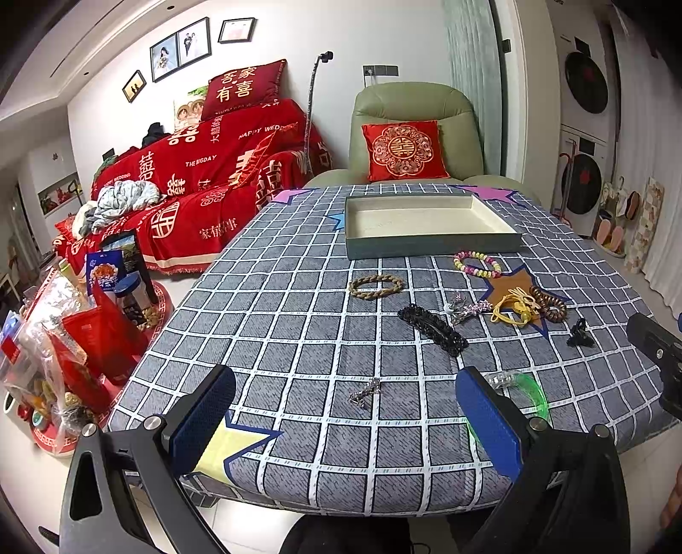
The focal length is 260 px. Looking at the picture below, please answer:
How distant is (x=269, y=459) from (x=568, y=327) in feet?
1.14

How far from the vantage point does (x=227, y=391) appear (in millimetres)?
94

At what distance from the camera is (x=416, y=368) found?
228 millimetres

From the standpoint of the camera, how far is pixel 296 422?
194 millimetres

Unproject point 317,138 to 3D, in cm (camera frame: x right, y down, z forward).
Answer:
(-18.6, -108.2, 163.1)

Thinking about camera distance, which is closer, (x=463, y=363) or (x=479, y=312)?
(x=463, y=363)

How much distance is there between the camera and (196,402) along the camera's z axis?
74 millimetres

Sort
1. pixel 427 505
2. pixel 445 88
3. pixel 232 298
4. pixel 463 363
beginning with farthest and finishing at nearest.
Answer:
pixel 445 88, pixel 232 298, pixel 463 363, pixel 427 505

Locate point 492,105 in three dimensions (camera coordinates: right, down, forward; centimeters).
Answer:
(86.0, -107.8, 105.8)

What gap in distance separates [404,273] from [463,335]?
0.12 meters

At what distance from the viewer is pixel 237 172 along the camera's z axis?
1.57 meters

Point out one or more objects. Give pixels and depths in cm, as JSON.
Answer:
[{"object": "tray", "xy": [431, 249], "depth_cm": 37.4}]

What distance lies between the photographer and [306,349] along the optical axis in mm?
260

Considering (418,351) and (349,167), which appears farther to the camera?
(349,167)

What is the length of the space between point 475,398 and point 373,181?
51.32 inches

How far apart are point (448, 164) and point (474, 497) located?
1455 mm

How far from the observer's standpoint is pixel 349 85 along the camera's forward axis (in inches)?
59.67

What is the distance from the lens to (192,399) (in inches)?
2.92
